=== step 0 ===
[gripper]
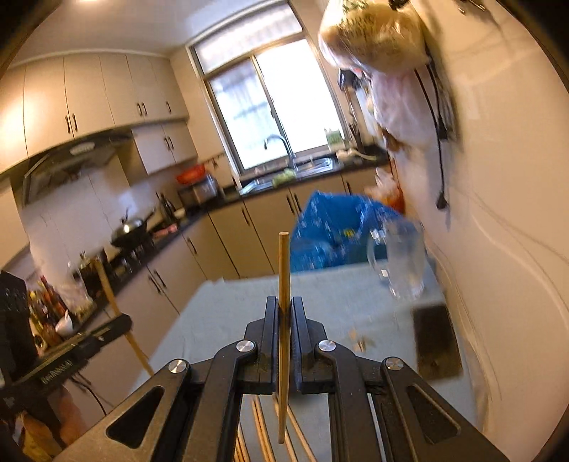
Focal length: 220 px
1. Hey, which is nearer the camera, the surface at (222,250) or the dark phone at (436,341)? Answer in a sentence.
Of the surface at (222,250) and the dark phone at (436,341), the lower depth value goes to the dark phone at (436,341).
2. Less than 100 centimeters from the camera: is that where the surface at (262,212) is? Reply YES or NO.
NO.
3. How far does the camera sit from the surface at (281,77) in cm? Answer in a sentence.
The camera sees the surface at (281,77) at a depth of 157 centimeters.
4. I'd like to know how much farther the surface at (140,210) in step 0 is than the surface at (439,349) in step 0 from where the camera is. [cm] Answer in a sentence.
The depth offset of the surface at (140,210) in step 0 relative to the surface at (439,349) in step 0 is 139 centimeters.
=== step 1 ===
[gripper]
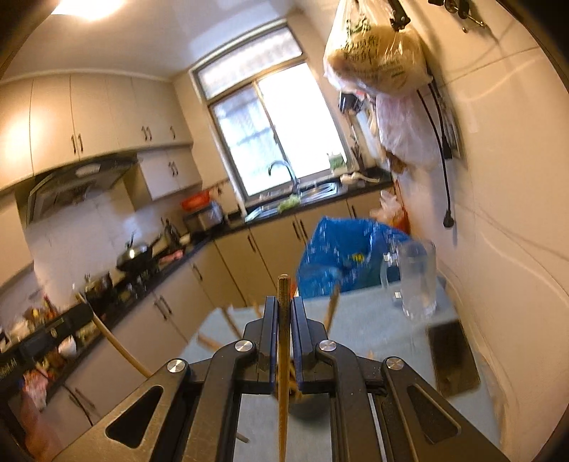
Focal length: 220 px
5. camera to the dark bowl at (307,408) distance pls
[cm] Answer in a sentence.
The dark bowl at (307,408) has a depth from the camera of 26 centimeters.
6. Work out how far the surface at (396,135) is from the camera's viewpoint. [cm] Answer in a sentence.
In camera coordinates, the surface at (396,135) has a depth of 49 centimeters.
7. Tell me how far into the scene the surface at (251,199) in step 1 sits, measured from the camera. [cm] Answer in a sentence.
The camera sees the surface at (251,199) in step 1 at a depth of 222 centimeters.
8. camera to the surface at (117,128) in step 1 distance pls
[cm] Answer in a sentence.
The surface at (117,128) in step 1 appears at a camera distance of 110 centimeters.
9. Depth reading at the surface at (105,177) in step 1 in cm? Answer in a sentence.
The surface at (105,177) in step 1 is at a depth of 108 centimeters.
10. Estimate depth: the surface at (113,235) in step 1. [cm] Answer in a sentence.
The camera is separated from the surface at (113,235) in step 1 by 137 centimeters.
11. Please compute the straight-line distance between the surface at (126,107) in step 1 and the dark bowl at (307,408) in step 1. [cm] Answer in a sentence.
The actual distance between the surface at (126,107) in step 1 and the dark bowl at (307,408) in step 1 is close to 208 centimeters.
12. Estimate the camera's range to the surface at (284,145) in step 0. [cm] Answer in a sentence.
From where the picture was taken, the surface at (284,145) in step 0 is about 187 centimeters away.
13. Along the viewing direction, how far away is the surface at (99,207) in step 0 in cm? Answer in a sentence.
Along the camera's viewing axis, the surface at (99,207) in step 0 is 124 centimeters out.
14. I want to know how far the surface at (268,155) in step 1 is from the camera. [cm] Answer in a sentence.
The surface at (268,155) in step 1 lies at roughly 203 centimeters from the camera.
